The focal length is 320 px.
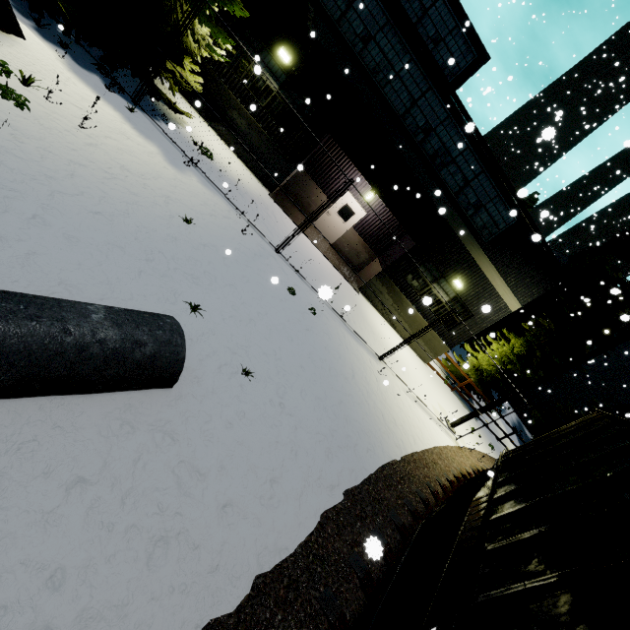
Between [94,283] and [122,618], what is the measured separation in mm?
3459

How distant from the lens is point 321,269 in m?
12.9

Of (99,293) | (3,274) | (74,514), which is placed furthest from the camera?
(99,293)

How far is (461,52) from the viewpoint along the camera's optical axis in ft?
45.0

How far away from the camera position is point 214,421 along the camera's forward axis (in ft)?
13.7

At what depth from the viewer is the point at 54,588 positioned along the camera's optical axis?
7.39ft

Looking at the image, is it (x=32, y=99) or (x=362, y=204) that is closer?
(x=32, y=99)

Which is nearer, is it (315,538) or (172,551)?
(172,551)

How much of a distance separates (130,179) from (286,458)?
233 inches

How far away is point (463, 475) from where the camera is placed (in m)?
10.3

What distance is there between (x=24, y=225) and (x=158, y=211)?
8.76 ft

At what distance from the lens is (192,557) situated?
304cm

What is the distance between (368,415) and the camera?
7.96 metres

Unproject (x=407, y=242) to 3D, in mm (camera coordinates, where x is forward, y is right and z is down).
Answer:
(15438, 4511, -3546)

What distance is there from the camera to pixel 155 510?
9.93ft

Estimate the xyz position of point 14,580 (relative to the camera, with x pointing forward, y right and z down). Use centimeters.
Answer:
(213, -204, 180)

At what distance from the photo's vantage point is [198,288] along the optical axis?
568 centimetres

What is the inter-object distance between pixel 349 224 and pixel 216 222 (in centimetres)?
974

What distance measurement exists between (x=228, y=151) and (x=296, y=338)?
953cm

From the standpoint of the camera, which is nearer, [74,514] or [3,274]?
[74,514]

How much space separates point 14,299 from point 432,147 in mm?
14188

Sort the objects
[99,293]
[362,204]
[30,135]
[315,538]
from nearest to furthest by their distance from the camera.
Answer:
[99,293] → [315,538] → [30,135] → [362,204]

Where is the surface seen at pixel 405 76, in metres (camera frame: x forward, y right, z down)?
(11.81, 3.38, -8.95)
